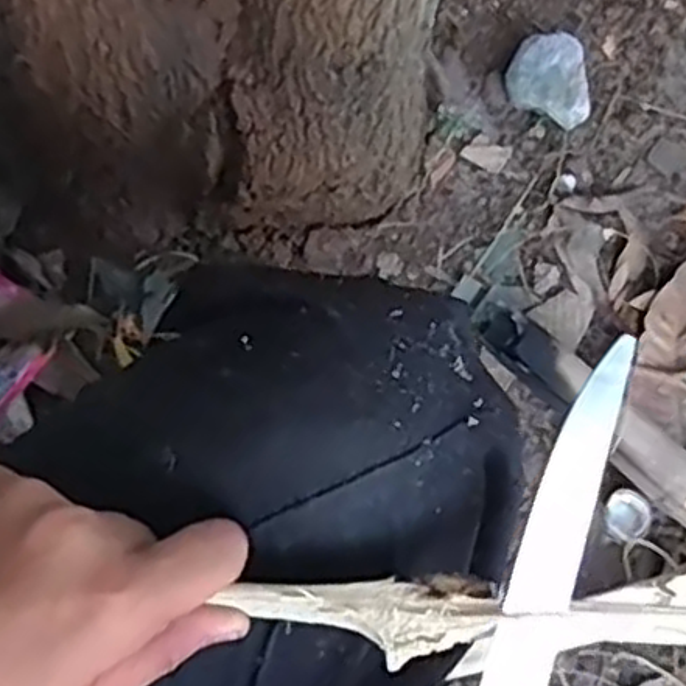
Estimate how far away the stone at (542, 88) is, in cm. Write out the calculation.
Edge pixels: (563, 32), (564, 131)
True span ≈ 8.6 cm
Apparent span = sqrt((564 - 563)^2 + (131 - 32)^2) = 99 px
Focal length ≈ 980 px
Distance = focal length * true span / apparent span = 980 * 8.6 / 99 = 85.1 cm
